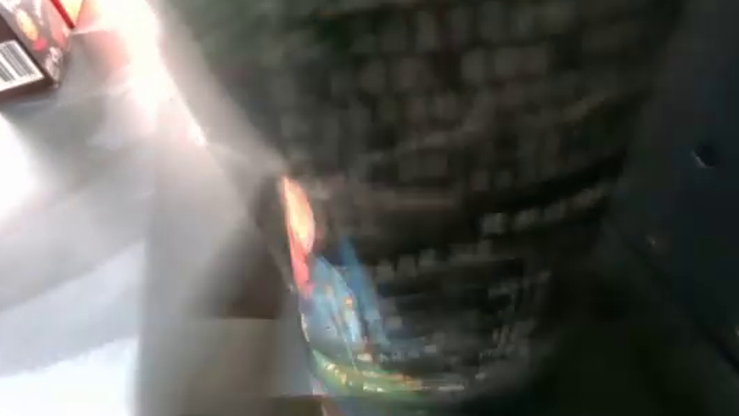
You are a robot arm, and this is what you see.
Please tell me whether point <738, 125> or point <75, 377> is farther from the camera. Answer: Point <75, 377>.
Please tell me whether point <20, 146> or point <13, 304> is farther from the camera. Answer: Point <20, 146>.
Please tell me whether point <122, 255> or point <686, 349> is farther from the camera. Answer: Point <122, 255>.
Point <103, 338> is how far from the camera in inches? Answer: 7 in.
